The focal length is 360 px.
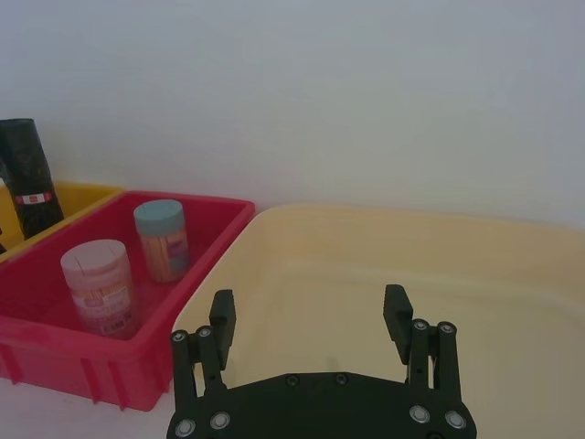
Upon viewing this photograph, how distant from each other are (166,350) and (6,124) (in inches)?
12.57

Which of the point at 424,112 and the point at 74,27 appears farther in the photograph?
the point at 74,27

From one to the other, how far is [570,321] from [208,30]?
1.468ft

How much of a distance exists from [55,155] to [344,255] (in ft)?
1.31

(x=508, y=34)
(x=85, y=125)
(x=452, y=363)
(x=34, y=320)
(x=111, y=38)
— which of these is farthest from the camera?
(x=85, y=125)

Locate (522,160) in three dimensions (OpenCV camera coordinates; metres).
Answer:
(0.217, -0.056, 0.338)

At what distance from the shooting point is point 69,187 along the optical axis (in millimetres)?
471

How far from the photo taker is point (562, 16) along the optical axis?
28.4cm

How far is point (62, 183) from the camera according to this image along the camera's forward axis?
1.578ft

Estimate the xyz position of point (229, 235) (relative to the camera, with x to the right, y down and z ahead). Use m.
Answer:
(-0.063, 0.016, 0.352)

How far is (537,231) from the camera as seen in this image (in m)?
0.35

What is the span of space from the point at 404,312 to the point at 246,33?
31.6 centimetres

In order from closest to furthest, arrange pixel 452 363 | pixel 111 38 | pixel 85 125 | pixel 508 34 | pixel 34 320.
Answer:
pixel 452 363 → pixel 508 34 → pixel 34 320 → pixel 111 38 → pixel 85 125

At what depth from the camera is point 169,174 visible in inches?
17.66

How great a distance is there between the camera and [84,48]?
40.3 centimetres

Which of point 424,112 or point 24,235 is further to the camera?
point 24,235

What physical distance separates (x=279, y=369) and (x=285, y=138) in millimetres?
234

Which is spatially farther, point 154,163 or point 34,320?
point 154,163

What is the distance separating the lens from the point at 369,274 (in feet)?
1.30

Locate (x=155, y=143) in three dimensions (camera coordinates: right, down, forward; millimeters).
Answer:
(-168, -92, 434)

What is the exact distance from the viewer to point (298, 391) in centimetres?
10.7

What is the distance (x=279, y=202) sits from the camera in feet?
1.41

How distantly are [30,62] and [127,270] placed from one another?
0.31 m
